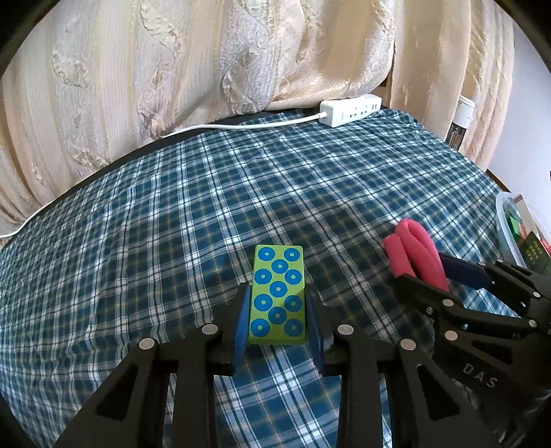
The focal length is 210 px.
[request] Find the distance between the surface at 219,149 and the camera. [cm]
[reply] approximately 28.8 cm
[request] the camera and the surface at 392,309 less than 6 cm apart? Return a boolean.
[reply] false
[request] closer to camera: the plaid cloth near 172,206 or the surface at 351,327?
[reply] the surface at 351,327
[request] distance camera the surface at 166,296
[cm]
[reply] approximately 14.7 cm
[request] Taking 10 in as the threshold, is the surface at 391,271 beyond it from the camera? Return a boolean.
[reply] false
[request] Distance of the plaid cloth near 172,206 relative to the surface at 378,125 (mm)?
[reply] approximately 387 mm
